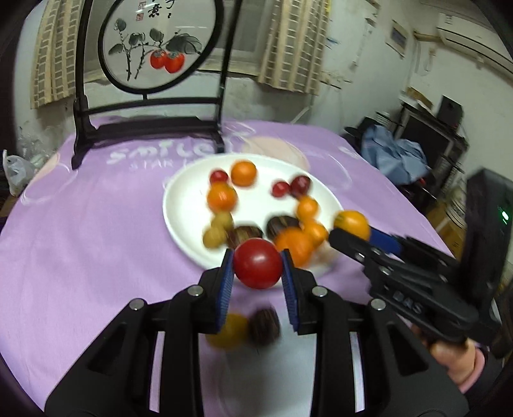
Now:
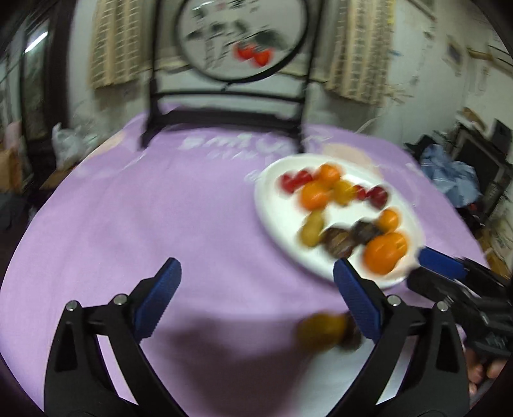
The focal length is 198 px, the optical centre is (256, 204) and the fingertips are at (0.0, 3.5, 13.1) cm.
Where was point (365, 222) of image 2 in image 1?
[280, 215]
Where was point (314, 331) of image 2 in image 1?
[225, 336]
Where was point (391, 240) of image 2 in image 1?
[306, 230]
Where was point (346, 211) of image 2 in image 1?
[261, 207]
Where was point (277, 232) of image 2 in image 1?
[180, 237]
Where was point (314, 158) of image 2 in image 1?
[228, 156]
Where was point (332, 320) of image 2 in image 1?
[237, 320]
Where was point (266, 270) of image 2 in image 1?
[176, 274]
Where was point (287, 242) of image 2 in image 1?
[192, 245]
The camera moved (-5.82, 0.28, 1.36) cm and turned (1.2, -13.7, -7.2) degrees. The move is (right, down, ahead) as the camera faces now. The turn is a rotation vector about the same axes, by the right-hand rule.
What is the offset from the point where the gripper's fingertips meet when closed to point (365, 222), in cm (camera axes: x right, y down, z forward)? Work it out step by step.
Same point in image 1: (280, 215)
Lens distortion: too large to triangulate
Estimated depth ≈ 22.9 cm
Right of the camera ≈ 14.1 cm
Down from the camera ≈ 2.4 cm
From the fingertips = (right, down, depth) - fingertips = (14.1, 2.4, 22.9) - (0.0, 3.5, 13.1) = (14.1, -1.1, 9.8) cm
If I closed now, would that point be between the fingertips? no
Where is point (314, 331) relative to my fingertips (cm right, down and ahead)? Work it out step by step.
Same point in image 1: (225, 336)
Lens distortion: too large to triangulate
Estimated depth ≈ 12.4 cm
Right of the camera ≈ 4.4 cm
Down from the camera ≈ 9.8 cm
From the fingertips = (right, down, depth) - fingertips = (4.4, 9.8, 12.4) - (0.0, 3.5, 13.1) = (4.4, 6.3, -0.7) cm
If I closed now, would that point be between the fingertips? no
